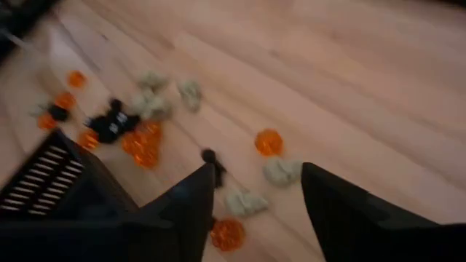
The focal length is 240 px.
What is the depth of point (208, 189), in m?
0.089
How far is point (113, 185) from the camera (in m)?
0.210
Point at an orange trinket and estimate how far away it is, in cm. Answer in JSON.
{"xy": [269, 141], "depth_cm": 19.9}
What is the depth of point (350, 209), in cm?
6.8
